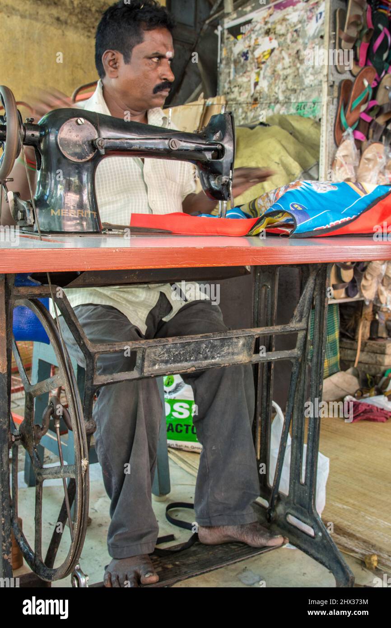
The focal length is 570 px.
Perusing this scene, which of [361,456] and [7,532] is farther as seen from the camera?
[361,456]

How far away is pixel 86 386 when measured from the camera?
4.23 ft

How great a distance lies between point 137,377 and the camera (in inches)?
51.8

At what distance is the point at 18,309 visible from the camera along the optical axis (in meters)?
2.03

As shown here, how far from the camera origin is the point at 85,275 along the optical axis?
4.08ft

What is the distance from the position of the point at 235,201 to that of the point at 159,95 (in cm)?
124

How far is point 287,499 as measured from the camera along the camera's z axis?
1.91 m

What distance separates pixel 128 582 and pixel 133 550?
0.26ft

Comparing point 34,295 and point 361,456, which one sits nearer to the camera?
point 34,295

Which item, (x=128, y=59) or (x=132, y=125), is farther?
(x=128, y=59)

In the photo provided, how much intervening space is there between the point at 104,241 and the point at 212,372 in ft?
2.20

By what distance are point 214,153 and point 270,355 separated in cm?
60

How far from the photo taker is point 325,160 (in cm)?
322

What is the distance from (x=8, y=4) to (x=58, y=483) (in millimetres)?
2586

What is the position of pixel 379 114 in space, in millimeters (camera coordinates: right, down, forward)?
(1107, -1202, 3404)

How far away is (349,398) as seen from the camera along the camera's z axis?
3.38 m

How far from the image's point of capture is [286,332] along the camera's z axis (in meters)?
1.60

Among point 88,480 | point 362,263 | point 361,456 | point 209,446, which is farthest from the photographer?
point 362,263

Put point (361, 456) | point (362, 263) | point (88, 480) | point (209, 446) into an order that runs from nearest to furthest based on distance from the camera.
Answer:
point (88, 480) → point (209, 446) → point (361, 456) → point (362, 263)

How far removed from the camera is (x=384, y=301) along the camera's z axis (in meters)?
3.45

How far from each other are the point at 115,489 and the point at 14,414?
1463 millimetres

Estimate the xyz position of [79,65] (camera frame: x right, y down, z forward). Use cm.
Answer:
(-71, -152, 346)

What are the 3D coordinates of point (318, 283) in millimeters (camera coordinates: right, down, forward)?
(369, -93, 1705)
